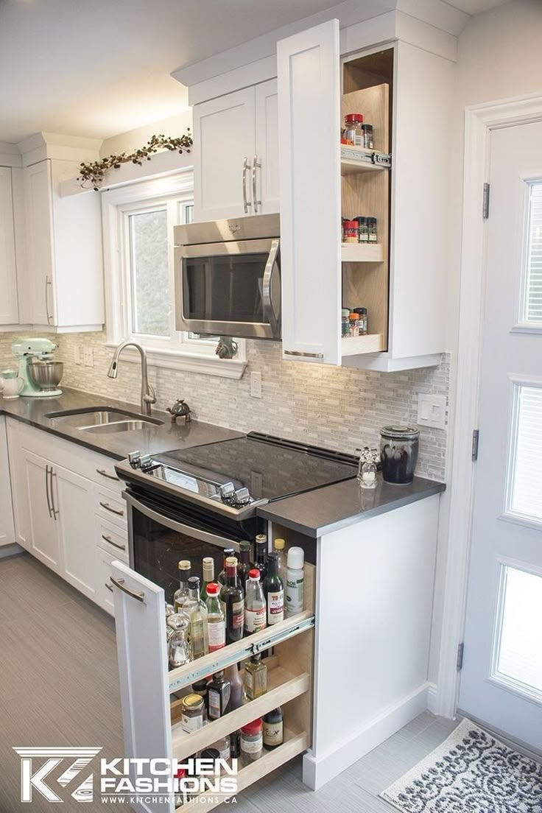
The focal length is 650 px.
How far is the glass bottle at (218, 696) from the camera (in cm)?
181.8
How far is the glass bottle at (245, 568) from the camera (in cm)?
191.5
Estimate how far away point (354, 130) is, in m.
2.021
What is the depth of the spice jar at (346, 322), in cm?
206.2
